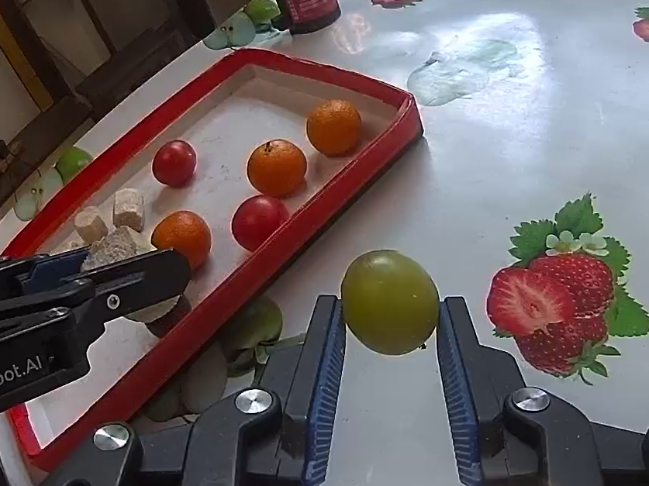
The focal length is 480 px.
Which of the two gets the smaller horizontal pixel coordinate, the beige chunk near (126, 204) or the green fruit near (389, 298)?
the beige chunk

Which way do you tap the beige chunk, left or right in this view, to close the gap between it and the green fruit near (389, 298)?
right

In a depth visualization where nearer surfaces are drawn brighter, which would appear brighter, the beige chunk or the green fruit near (389, 298)?
the green fruit

